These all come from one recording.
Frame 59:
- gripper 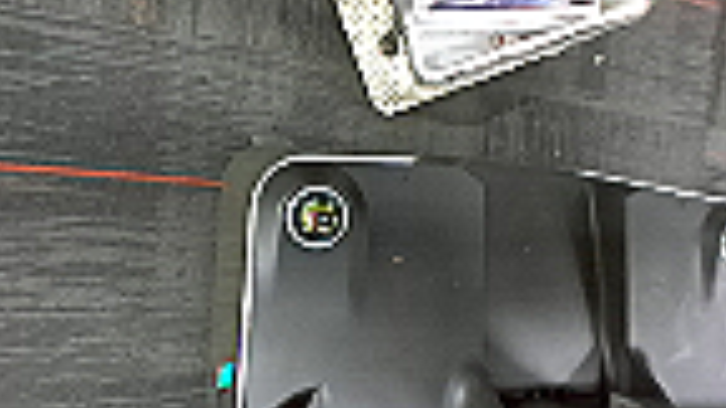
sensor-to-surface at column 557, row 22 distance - 60.9 centimeters
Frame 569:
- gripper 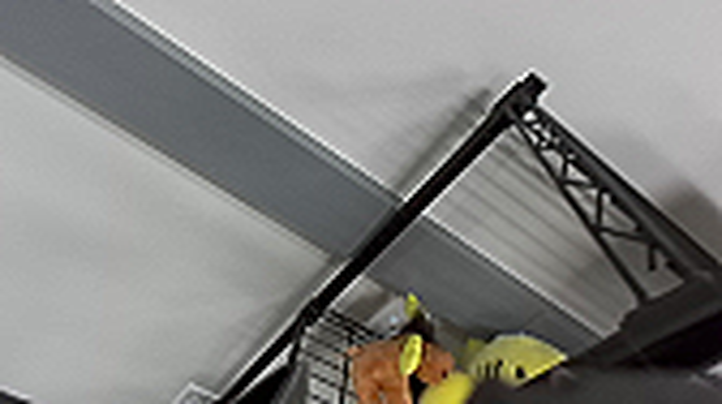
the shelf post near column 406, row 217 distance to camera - 53.6 centimeters
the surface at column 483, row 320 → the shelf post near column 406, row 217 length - 27.2 centimeters
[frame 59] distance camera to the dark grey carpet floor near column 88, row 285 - 58.5 centimeters
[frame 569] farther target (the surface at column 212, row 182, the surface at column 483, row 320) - the surface at column 483, row 320
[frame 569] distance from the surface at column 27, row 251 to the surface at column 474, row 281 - 75.6 centimeters
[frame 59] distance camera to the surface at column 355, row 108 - 68.8 centimeters
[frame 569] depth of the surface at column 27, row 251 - 65.4 centimeters
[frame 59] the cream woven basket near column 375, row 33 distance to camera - 59.5 centimeters
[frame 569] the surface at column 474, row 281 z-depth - 62.8 centimeters
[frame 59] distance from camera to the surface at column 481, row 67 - 57.5 centimeters
